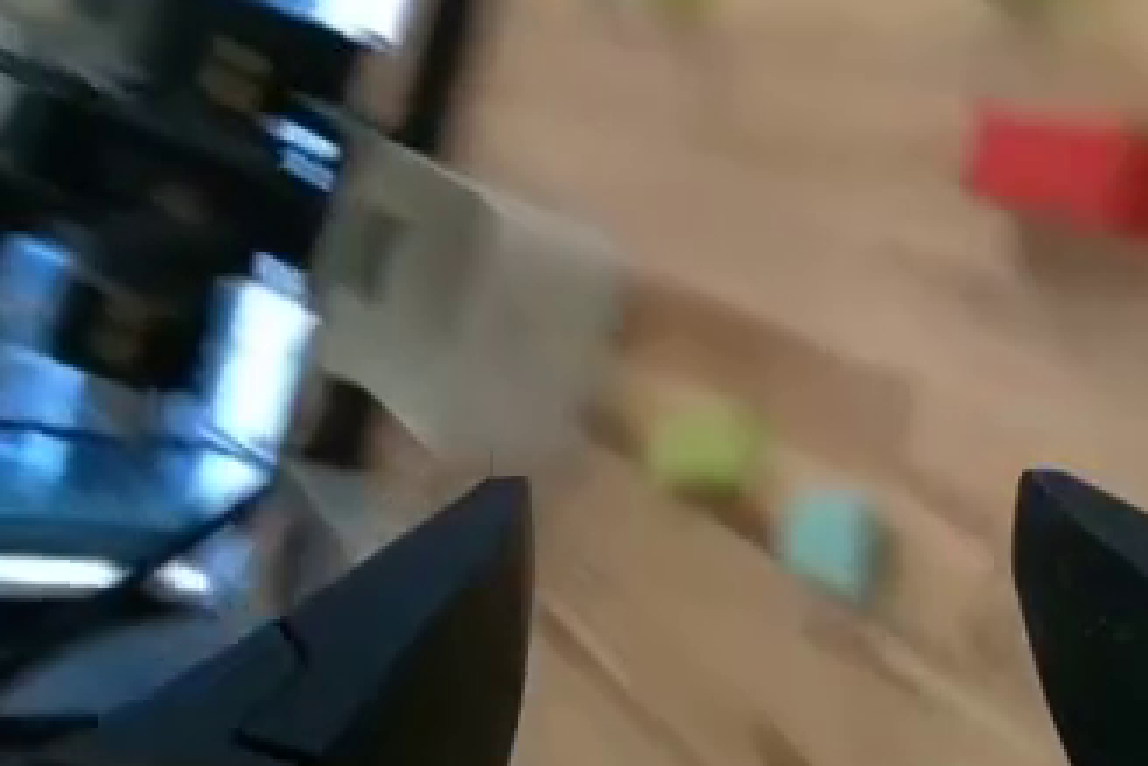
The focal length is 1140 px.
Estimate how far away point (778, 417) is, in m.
0.47
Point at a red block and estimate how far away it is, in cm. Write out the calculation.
Position in the image: (1072, 169)
Edge pixels: (1069, 222), (1090, 116)
Span in the image = sqrt((1090 - 1069)^2 + (222 - 116)^2) = 108 px
True span ≈ 3.2 cm
Depth = focal length * true span / span in the image = 1140 * 3.2 / 108 = 33.8 cm
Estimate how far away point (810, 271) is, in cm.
46.8
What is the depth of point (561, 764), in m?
0.54
